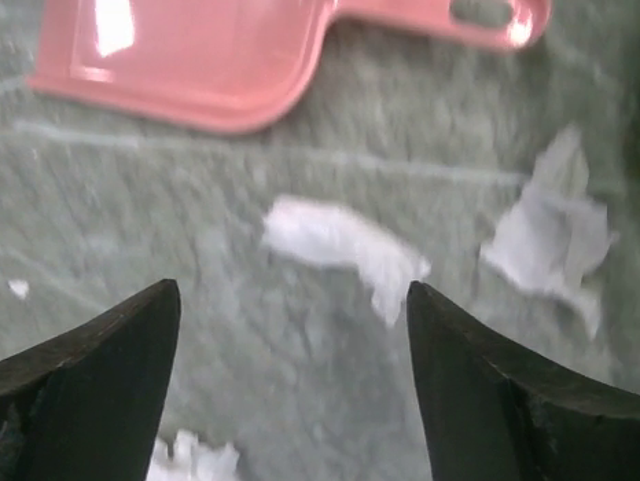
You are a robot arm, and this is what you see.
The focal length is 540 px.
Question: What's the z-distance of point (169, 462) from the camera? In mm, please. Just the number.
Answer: 289

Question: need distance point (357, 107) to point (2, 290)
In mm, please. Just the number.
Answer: 198

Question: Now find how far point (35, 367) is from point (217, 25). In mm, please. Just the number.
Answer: 186

